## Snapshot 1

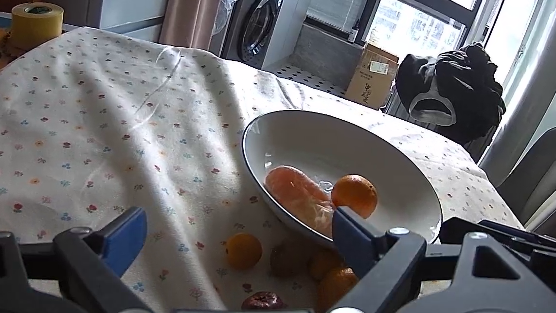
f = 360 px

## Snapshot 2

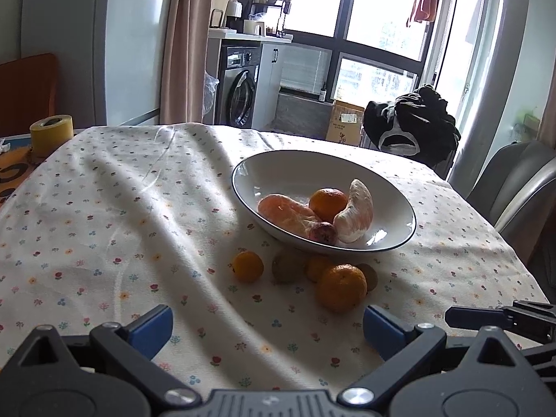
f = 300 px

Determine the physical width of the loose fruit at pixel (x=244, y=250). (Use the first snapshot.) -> Approximately 0.027 m.
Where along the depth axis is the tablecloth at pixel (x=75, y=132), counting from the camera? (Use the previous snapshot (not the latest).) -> Approximately 0.313 m.
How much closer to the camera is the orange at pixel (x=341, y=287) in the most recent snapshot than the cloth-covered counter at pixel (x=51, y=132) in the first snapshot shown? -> 0.080 m.
